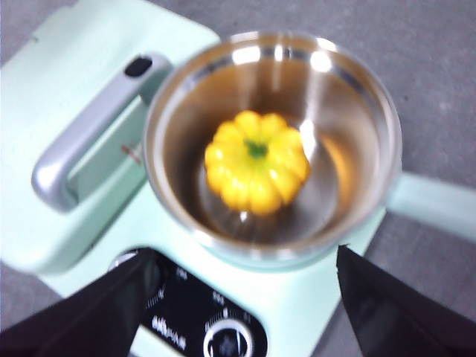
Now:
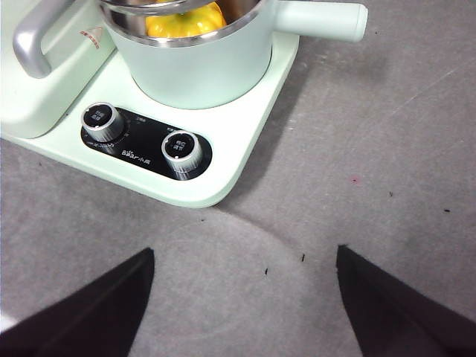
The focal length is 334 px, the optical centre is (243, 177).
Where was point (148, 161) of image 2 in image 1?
[183, 344]
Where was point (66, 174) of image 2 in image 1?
hidden
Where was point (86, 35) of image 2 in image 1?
[128, 153]
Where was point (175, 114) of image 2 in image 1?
[226, 272]
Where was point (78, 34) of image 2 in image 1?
[119, 151]
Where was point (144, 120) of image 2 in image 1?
[186, 277]
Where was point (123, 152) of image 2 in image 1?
[154, 322]
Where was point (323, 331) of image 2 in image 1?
out of view
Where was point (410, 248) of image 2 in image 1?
out of view
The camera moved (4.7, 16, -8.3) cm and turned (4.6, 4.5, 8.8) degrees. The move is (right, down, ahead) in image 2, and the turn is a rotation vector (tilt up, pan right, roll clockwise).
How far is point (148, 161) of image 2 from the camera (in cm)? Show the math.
Same point in image 1: (183, 344)
Lens distortion: small
With the camera's turn undone = (183, 344) rotated by (-4.6, -4.5, -8.8) degrees = (182, 392)
Disparity in y = 392 - 161 = 231 px
Pixels from centre = 392 - 177 = 215 px
Depth = (focal length * move down - pixels from centre * move ahead) / disparity = (334 * 16 - 215 * (-8.3)) / 231 = (5344 - (-1784.5)) / 231 = 7128.5 / 231 = 30.9 cm
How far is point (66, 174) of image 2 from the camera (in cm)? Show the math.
Same point in image 1: hidden, so can't triangulate
Depth ≈ 37.4 cm
